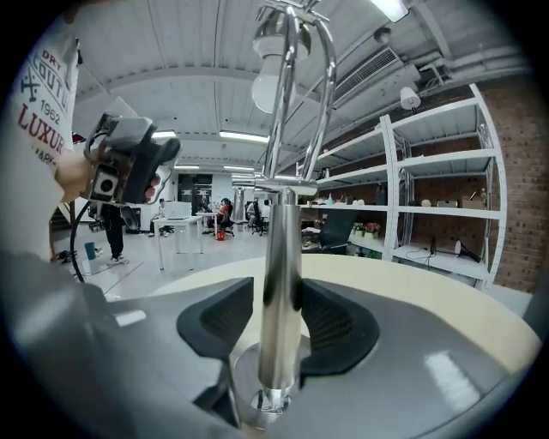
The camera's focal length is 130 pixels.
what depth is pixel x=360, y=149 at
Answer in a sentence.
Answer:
Looking through the camera, pixel x=360, y=149 is about 1473 millimeters away.
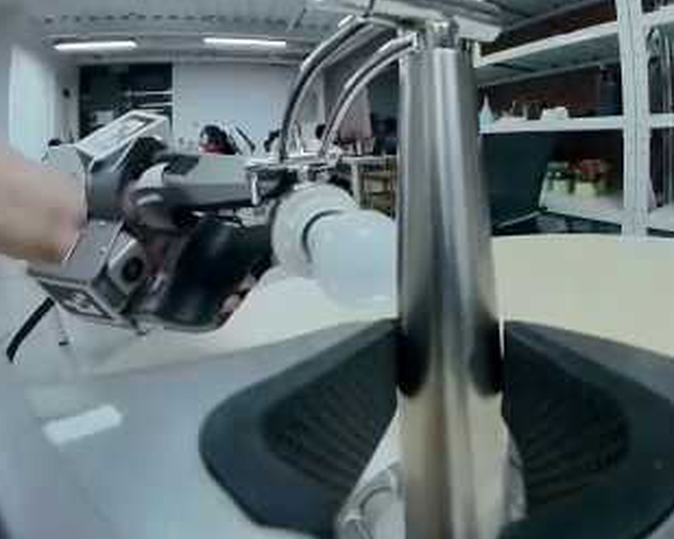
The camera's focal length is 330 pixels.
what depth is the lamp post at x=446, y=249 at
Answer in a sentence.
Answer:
Looking through the camera, the lamp post at x=446, y=249 is about 94 millimeters away.
